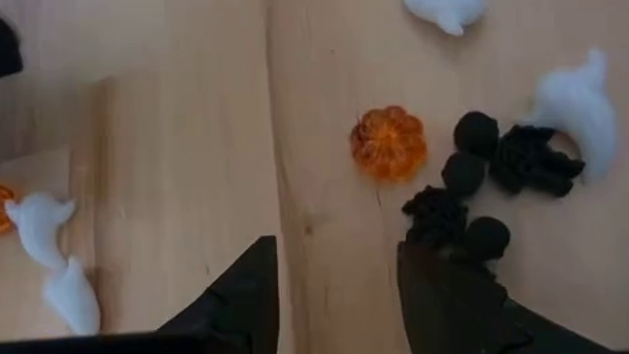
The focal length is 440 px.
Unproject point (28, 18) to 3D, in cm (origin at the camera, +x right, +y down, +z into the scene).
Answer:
(-13.6, -7.5, 20.9)

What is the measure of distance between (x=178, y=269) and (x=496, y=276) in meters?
0.11

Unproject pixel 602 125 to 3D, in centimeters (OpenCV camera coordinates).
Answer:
(7.7, -1.4, 11.4)

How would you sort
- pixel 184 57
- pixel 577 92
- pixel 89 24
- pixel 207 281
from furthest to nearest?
pixel 89 24
pixel 184 57
pixel 207 281
pixel 577 92

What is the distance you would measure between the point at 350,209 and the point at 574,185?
2.57 inches

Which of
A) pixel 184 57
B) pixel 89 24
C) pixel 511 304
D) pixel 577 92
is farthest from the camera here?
pixel 89 24

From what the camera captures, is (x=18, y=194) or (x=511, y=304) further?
(x=18, y=194)

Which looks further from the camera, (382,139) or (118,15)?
(118,15)

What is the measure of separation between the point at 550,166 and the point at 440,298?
0.06 metres

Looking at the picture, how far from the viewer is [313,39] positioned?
6.19 inches

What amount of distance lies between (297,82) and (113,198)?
0.09 meters

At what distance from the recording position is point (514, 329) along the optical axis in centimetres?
6.5

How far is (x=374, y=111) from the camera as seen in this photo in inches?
5.34

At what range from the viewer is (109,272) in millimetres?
164

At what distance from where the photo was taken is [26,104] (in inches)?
7.78

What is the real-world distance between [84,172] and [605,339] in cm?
18.8

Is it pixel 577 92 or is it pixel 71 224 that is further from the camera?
pixel 71 224

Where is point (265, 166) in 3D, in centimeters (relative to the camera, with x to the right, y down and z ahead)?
(-1.7, -0.4, 15.3)

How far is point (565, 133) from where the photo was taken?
120mm

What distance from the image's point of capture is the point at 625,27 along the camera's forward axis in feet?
0.41

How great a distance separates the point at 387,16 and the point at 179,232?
0.347 feet

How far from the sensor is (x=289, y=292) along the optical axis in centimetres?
14.1

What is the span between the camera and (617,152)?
11.9cm
